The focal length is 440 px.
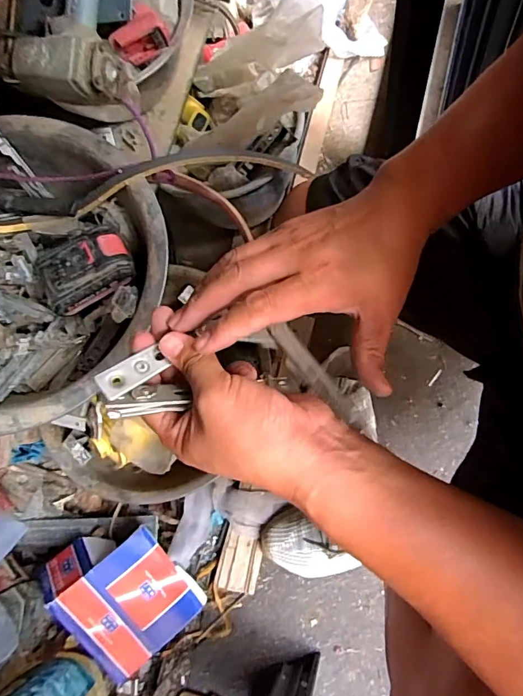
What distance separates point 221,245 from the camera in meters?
0.896

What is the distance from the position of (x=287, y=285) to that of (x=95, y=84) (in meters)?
0.388

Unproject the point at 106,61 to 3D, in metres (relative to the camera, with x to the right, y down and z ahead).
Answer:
(-0.173, -0.331, 0.495)

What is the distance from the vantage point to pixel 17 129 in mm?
549

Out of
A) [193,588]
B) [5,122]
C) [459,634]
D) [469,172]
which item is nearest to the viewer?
[459,634]

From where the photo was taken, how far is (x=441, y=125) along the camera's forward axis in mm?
329

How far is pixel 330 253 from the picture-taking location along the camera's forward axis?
29.5cm

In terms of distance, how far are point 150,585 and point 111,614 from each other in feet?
0.203

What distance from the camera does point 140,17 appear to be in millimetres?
513

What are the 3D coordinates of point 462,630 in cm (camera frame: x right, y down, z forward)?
(11.3, 15.5, 24.3)

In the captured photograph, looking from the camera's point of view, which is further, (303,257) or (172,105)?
(172,105)

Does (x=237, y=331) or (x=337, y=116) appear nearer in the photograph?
(x=237, y=331)

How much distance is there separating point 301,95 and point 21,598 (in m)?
0.815

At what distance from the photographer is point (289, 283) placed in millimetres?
289

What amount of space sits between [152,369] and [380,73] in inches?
38.06

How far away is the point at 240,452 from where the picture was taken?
0.272 metres

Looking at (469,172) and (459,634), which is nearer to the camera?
(459,634)

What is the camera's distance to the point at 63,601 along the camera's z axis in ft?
2.102

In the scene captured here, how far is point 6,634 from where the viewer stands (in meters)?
0.634

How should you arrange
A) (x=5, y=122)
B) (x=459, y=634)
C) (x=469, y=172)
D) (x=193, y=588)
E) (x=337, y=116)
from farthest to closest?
1. (x=337, y=116)
2. (x=193, y=588)
3. (x=5, y=122)
4. (x=469, y=172)
5. (x=459, y=634)

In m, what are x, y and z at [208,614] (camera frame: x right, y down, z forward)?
(-0.085, 0.453, 0.781)

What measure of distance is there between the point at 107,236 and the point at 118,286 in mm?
60

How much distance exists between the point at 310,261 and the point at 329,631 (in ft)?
2.413
